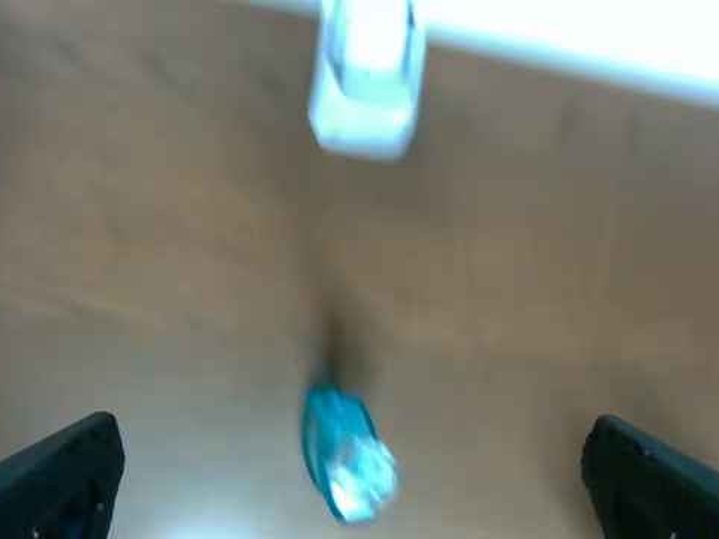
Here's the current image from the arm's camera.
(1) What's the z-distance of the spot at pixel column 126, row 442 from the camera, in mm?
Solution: 381 millimetres.
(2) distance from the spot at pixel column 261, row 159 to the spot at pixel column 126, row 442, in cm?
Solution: 27.0 centimetres.
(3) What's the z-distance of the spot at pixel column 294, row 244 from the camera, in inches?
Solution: 17.6 inches.
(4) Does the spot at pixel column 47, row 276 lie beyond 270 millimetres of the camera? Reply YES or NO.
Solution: YES.
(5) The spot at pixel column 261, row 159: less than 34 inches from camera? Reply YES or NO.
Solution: YES.
